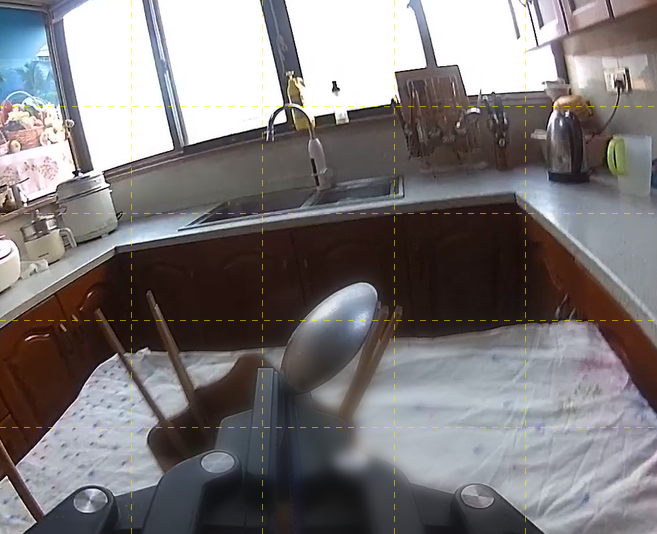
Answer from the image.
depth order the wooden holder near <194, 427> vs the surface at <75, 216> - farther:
surface at <75, 216>
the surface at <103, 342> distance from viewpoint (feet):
4.0
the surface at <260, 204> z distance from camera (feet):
5.1
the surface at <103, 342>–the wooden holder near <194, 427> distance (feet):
3.8
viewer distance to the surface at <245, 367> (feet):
0.9
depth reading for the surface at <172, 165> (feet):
5.8
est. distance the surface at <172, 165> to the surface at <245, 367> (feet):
5.6
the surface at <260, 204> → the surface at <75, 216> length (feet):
2.6
